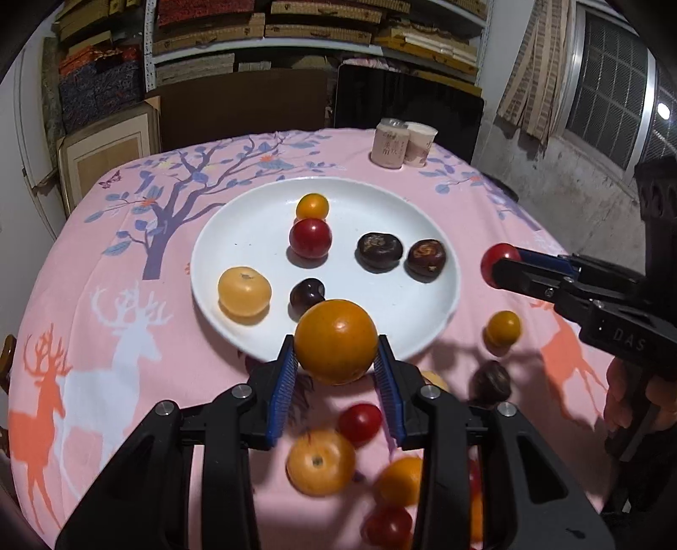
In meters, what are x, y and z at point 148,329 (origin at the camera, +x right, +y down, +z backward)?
(-0.167, 0.045, -0.187)

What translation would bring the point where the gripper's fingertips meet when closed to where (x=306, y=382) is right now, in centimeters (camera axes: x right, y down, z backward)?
(-2.1, 4.1, -5.0)

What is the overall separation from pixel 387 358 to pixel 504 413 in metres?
0.051

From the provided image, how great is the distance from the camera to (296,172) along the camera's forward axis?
0.402 meters

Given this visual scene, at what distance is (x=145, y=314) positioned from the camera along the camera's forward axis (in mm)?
198

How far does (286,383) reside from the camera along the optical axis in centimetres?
9.3

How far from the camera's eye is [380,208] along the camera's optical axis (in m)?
0.315

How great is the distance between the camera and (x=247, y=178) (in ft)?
1.250

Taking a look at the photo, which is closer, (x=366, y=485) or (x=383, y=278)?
(x=366, y=485)

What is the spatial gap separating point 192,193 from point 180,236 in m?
0.101

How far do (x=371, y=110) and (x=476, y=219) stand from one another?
41.38 inches

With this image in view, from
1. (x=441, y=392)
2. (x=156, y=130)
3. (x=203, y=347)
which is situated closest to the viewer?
(x=441, y=392)

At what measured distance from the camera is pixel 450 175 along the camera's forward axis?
47.4 cm

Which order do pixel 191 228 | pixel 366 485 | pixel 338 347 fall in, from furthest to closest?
pixel 191 228, pixel 366 485, pixel 338 347

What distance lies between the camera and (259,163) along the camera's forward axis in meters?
0.420

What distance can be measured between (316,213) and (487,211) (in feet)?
0.974

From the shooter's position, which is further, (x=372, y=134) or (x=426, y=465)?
(x=372, y=134)

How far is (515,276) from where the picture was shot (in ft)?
0.407

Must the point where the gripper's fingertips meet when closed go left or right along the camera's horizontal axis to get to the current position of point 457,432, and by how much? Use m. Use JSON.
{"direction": "right", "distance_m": 0.034}

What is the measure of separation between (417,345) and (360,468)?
95 mm

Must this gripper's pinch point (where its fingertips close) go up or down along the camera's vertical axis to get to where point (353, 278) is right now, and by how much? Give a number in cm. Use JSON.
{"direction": "up", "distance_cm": 3.6}

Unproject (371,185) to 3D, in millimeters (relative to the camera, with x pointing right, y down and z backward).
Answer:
(47, -120, -318)

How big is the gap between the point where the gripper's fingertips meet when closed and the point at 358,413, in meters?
0.056

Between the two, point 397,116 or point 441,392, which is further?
point 397,116

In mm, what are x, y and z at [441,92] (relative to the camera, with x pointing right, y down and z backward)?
(607, -1060, -1111)

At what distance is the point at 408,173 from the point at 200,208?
37.3 centimetres

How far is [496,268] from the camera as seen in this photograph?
5.27 inches
